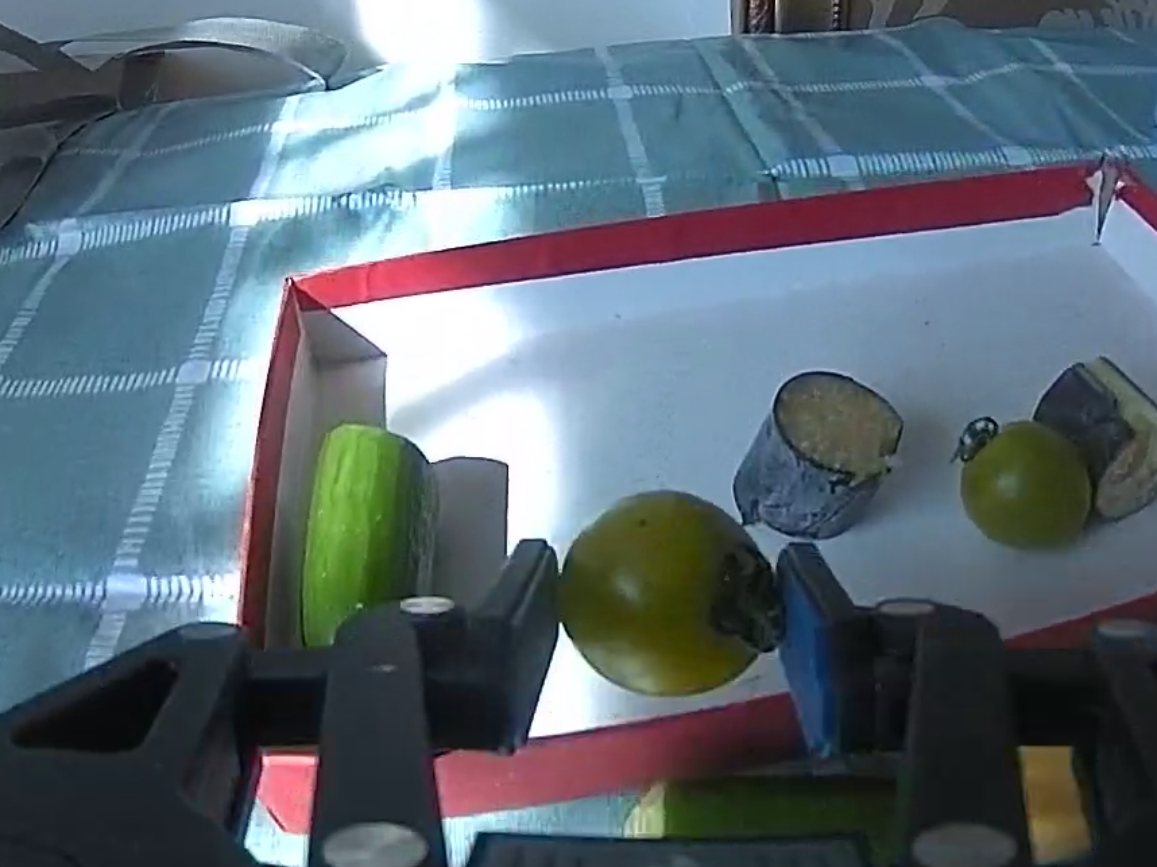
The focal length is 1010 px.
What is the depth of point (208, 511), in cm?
27.2
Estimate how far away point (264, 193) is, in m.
0.436
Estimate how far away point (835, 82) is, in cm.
54.7
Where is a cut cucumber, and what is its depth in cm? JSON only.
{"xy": [376, 499], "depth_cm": 23.2}
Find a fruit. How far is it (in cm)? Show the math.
Pixel: (669, 596)
Edges: (601, 514), (730, 679)
Span in pixels = √((730 − 601)² + (679 − 514)²) = 209 px
Physical span ≈ 3.0 cm
Distance from the camera = focal length × physical span ÷ span in pixels = 1010 × 3.0 ÷ 209 = 14.5 cm
